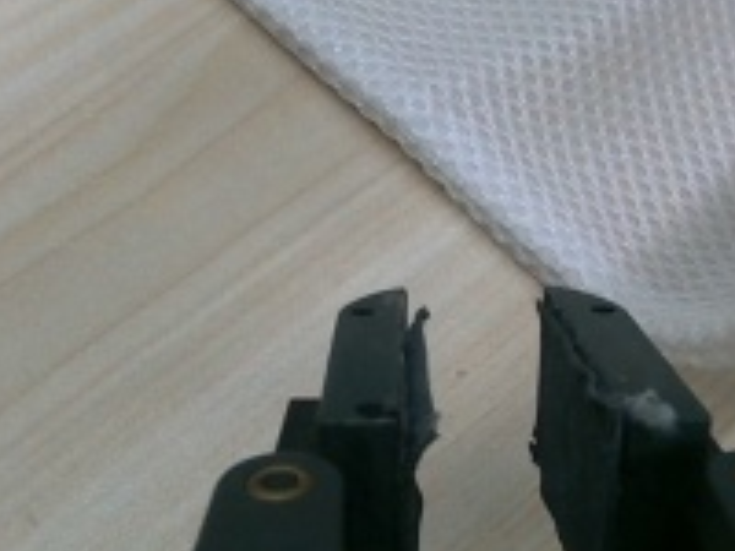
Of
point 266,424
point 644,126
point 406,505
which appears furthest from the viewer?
point 644,126

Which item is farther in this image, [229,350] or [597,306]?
[229,350]

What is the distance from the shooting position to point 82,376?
0.140 meters

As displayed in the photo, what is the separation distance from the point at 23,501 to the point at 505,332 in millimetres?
86

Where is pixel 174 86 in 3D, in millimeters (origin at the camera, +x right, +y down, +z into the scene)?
(-38, -38, 164)

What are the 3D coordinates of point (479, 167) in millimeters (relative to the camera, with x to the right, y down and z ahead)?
(22, -21, 155)

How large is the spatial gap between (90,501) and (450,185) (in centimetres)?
8.5

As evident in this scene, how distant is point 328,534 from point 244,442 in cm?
7.5

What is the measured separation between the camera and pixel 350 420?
0.074 m

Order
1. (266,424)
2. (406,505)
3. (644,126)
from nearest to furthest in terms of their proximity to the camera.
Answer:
(406,505)
(266,424)
(644,126)

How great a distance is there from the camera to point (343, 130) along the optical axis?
0.527 ft

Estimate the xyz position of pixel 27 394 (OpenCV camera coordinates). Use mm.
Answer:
(-58, 20, 139)

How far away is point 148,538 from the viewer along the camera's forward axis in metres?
0.130

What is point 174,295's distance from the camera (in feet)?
0.480

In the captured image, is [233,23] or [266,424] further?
[233,23]

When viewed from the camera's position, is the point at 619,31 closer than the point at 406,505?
No

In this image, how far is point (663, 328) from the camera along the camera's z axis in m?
0.144

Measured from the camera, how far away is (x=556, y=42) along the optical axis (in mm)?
168

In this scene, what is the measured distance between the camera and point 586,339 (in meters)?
0.083

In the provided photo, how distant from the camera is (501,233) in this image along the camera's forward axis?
151 mm

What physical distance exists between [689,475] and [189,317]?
0.319ft

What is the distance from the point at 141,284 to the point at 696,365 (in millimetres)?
102

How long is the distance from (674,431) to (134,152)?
12.0 cm
